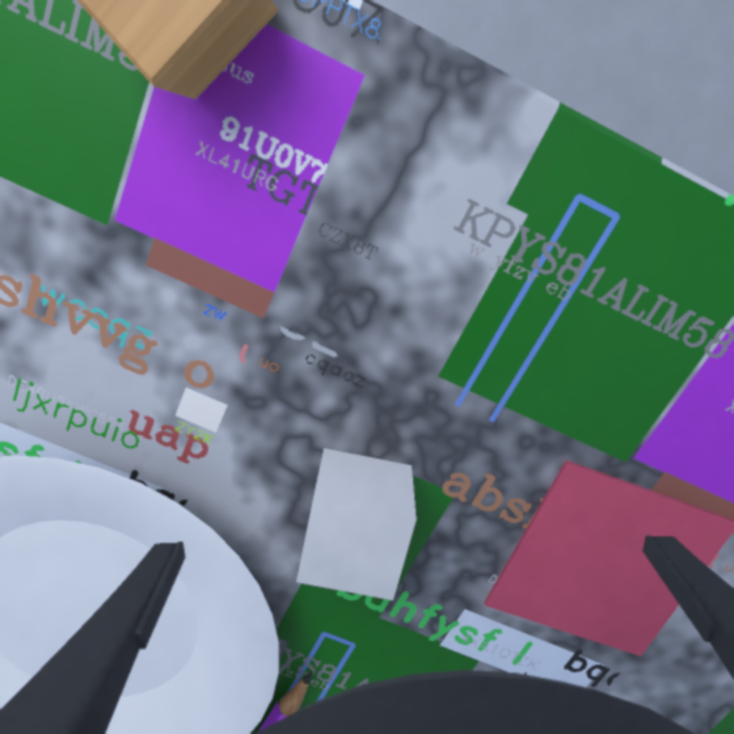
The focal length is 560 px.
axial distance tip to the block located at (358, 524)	41 millimetres
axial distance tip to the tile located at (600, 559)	67 millimetres
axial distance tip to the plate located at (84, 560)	72 millimetres
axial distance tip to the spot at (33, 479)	62 millimetres
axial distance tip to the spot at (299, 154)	75 millimetres
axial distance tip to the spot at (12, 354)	78 millimetres
